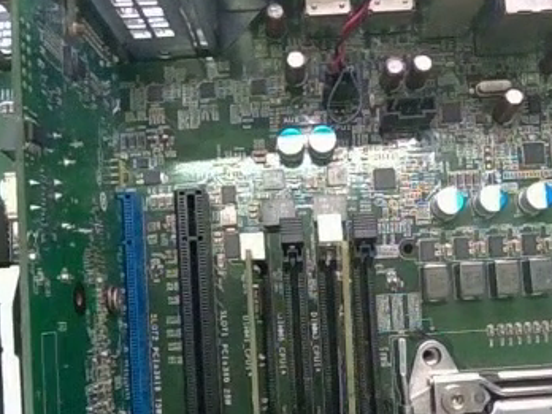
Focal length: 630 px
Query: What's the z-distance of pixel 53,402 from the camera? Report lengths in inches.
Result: Pixel 53,402 is at a depth of 4.9 in.
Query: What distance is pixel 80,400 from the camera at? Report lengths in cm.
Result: In camera coordinates, pixel 80,400 has a depth of 13.6 cm.
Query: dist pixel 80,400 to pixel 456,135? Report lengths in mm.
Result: The actual distance between pixel 80,400 and pixel 456,135 is close to 129 mm.
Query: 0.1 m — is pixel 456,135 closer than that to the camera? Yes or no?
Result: No
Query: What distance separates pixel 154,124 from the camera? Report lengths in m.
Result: Pixel 154,124 appears at a camera distance of 0.196 m.
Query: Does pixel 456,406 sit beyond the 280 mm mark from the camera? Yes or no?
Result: No
